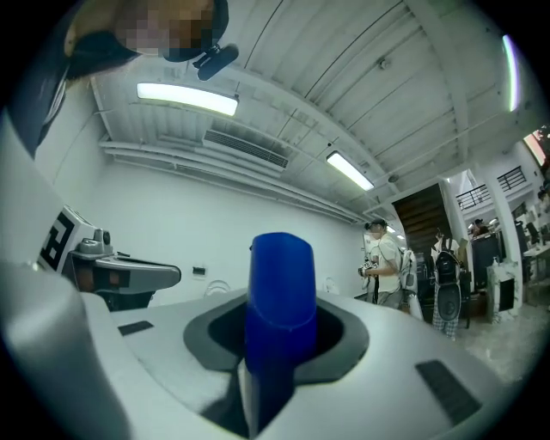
[request] How far into the scene is the surface at x=361, y=113, counting from the camera in feet? No need to be exact. Spell it out.
[reply] Four feet
[request] What's the depth to the surface at x=242, y=259 in feet? No need to be exact. Spell it out.
[reply] Seven feet
[request] What's the z-distance of the surface at x=223, y=197 from the camera in feet? No need to be exact. Spell it out.
[reply] Seven feet
[request] the surface at x=267, y=197 or the surface at x=241, y=256 nearer to camera
[reply] The surface at x=241, y=256
[request] nearer the camera? the surface at x=192, y=136 or the surface at x=334, y=201
[reply] The surface at x=192, y=136
[request] What is the true 3D distance from the surface at x=223, y=197 to the surface at x=242, y=259 in feet? No need to be exact. Spell it out.
[reply] Four feet
